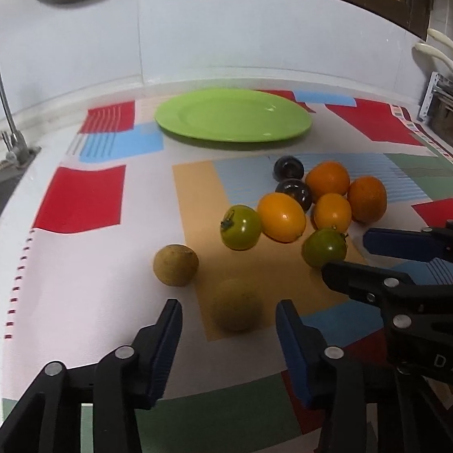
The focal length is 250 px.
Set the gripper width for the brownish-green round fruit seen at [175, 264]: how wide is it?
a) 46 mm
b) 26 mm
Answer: b) 26 mm
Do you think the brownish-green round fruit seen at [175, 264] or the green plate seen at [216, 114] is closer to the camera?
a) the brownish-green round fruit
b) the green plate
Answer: a) the brownish-green round fruit
